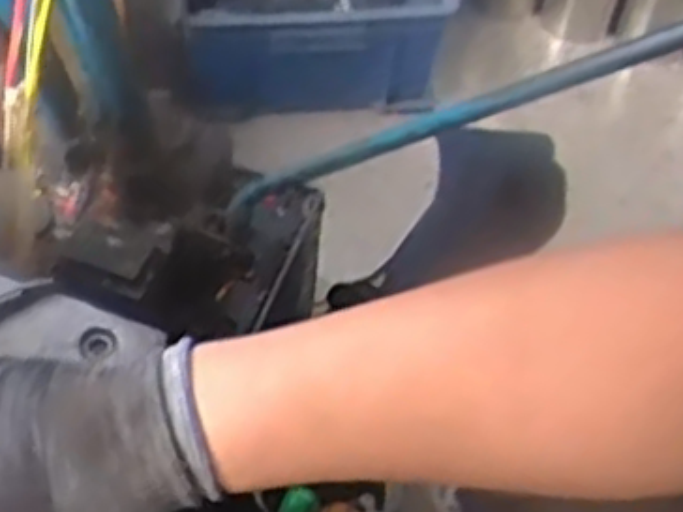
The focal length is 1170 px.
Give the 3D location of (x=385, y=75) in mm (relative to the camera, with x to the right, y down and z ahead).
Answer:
(45, -188, 1230)

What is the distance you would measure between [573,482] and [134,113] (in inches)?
14.25

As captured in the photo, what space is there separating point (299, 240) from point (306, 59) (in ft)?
1.266

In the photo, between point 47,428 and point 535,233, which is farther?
point 535,233

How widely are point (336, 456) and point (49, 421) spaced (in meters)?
0.115

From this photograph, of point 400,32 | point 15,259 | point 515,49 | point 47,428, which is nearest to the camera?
point 47,428

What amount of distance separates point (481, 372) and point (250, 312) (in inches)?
14.93

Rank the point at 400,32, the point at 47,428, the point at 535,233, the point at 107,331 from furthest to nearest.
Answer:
the point at 400,32 > the point at 535,233 > the point at 107,331 > the point at 47,428

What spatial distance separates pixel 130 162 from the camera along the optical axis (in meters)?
0.724

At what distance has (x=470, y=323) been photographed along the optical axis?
458mm

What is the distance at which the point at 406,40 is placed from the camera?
121.2cm

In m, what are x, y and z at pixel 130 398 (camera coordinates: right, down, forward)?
(-0.085, 0.057, 0.464)

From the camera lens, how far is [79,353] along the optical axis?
1.913 ft

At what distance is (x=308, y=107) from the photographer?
1.250m

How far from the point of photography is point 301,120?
4.117 feet

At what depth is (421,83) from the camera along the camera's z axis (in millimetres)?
1237

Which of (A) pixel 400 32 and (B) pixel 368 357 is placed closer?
(B) pixel 368 357

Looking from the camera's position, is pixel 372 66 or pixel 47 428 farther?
pixel 372 66

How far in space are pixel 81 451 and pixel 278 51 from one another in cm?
81.3

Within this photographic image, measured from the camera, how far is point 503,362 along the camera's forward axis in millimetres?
450

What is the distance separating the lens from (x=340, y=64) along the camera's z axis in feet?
4.031

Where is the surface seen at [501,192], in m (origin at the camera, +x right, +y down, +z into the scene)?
(0.112, -0.045, 0.829)
